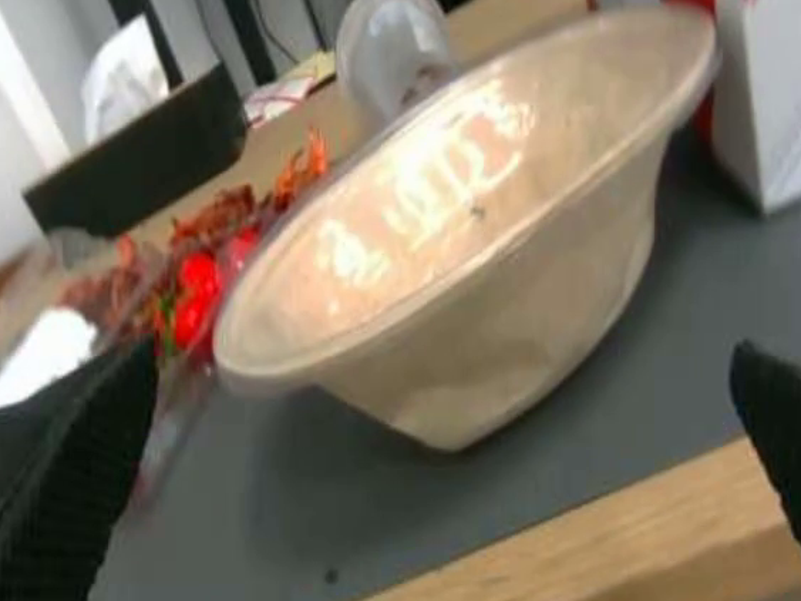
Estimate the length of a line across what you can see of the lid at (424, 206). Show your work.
Actual span ≈ 21.0 cm
Endpoints: (216, 360), (694, 7)
Span in pixels = √((694 − 216)² + (360 − 7)²) = 594 px
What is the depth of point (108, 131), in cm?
78.6
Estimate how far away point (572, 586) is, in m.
0.205
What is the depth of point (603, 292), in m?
0.246
